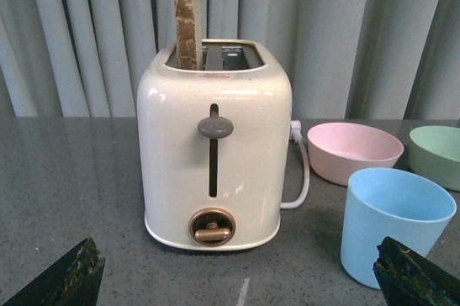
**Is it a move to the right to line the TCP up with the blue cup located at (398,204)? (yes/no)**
Yes.

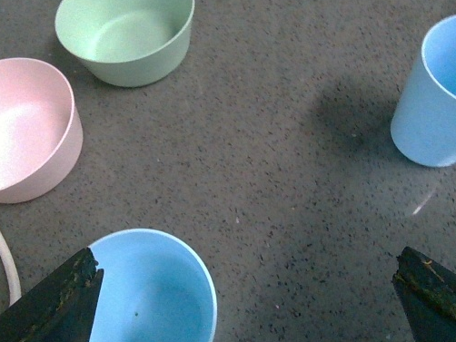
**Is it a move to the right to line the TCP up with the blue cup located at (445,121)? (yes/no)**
Yes.

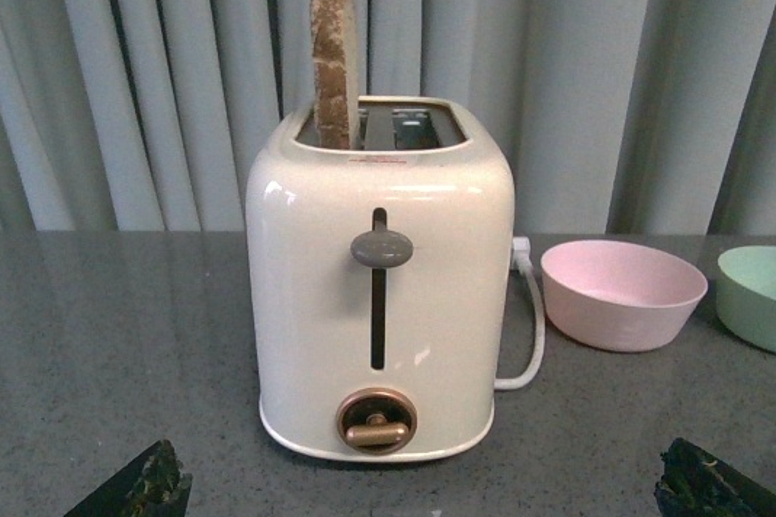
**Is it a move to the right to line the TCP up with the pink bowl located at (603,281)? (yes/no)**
Yes.

